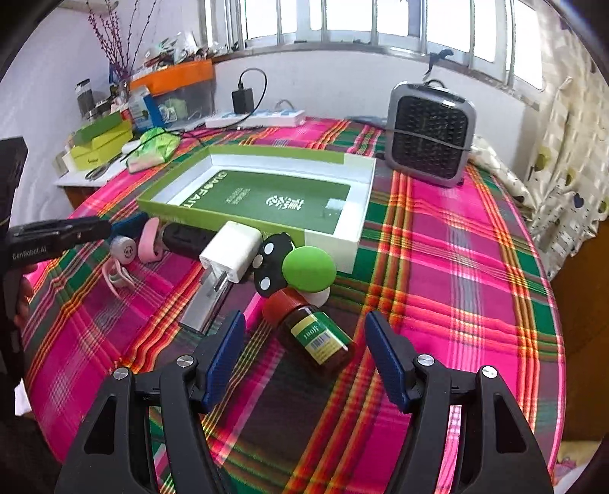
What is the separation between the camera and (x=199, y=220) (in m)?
0.19

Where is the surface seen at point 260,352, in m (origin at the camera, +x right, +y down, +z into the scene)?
(-0.027, 0.062, 0.138)

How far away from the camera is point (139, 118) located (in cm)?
53.1

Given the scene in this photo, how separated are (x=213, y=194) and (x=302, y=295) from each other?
19.1cm

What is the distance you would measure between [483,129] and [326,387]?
2.444 feet

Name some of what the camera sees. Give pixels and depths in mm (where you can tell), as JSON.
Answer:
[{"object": "patterned curtain", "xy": [563, 159]}, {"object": "white wall", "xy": [335, 88], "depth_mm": 545}, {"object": "brown bottle", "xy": [313, 334], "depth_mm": 113}]

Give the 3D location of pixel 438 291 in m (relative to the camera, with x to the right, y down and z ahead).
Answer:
(0.108, 0.029, 0.162)

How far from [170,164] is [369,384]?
442 millimetres

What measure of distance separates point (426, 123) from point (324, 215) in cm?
17.9

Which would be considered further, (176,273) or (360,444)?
(176,273)

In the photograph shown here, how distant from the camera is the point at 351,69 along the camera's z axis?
19.22 inches

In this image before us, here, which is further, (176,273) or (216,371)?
(176,273)

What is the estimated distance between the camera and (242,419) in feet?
0.35

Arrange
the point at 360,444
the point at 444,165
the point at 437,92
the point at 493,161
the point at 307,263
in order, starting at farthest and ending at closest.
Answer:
1. the point at 493,161
2. the point at 444,165
3. the point at 437,92
4. the point at 307,263
5. the point at 360,444

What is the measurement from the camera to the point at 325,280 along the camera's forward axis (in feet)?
0.46

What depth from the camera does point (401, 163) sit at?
10.83 inches

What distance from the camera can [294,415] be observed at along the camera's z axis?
0.359 feet

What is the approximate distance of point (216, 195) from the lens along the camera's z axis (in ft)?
0.86
